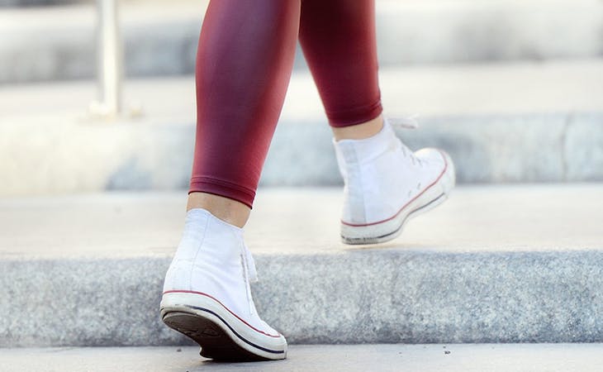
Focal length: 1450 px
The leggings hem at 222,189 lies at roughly 2.06 m from the camera.
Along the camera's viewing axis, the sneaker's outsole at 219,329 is 2.08 m out.
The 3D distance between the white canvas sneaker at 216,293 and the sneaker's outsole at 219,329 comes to 0.05 m.
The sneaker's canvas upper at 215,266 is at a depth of 2.08 m.
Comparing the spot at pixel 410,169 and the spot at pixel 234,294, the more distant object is the spot at pixel 410,169.
